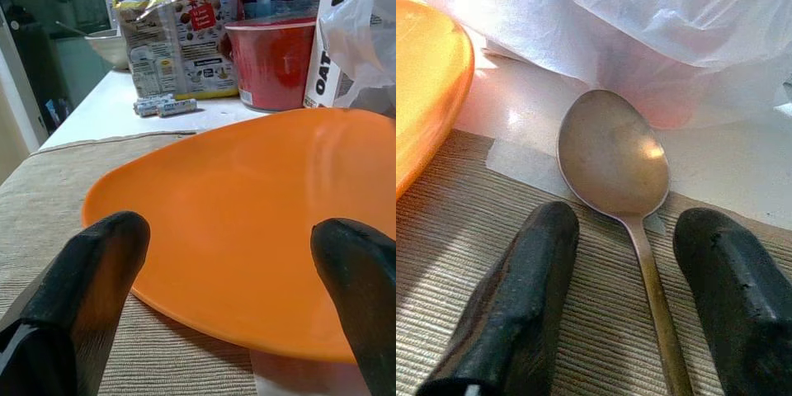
> From the surface at (x=432, y=312), how far is the spoon at (x=615, y=165) in cm?
The surface at (x=432, y=312) and the spoon at (x=615, y=165) sit about 7.4 centimetres from each other.
> What is the depth value of the spoon at (x=615, y=165) in cm?
Seen from the camera, the spoon at (x=615, y=165) lies at a depth of 12.1 centimetres.
> Need depth of the surface at (x=467, y=65) from the camera. Report lengths in cm.
The depth of the surface at (x=467, y=65) is 13.6 centimetres.
> Please determine how far apart the surface at (x=520, y=207) and the surface at (x=635, y=316) are. Report lengths in cm.
The estimated distance from the surface at (x=635, y=316) to the surface at (x=520, y=207) is 5.0 centimetres.
> How much distance separates the camera from the surface at (x=635, y=316) in cm?
Seen from the camera, the surface at (x=635, y=316) lies at a depth of 9.1 centimetres.
> How far does the camera sit from the surface at (x=601, y=69) in cm?
The camera's distance to the surface at (x=601, y=69) comes out to 12.0 centimetres.
> What's the camera's distance to the surface at (x=520, y=207) in cm?
The estimated depth of the surface at (x=520, y=207) from the camera is 11.1 centimetres.
